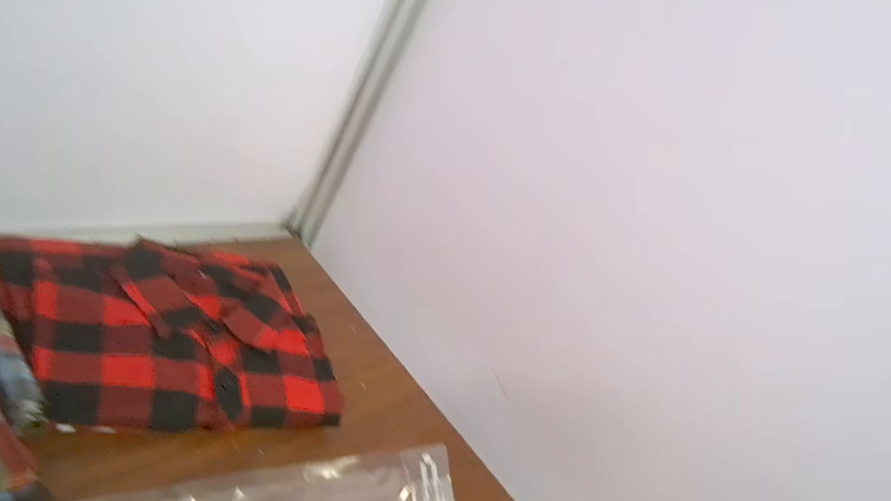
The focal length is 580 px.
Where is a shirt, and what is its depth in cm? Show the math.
Position in the image: (164, 338)
Opposite edges: (15, 332), (320, 338)
Span in the image = √((320 - 15)² + (338 - 332)²) = 305 px
Physical span ≈ 26.2 cm
Depth = focal length · physical span / span in the image = 580 · 26.2 / 305 = 49.8 cm
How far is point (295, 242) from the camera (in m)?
0.76
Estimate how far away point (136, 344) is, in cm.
48.1
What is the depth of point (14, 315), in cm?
44.7
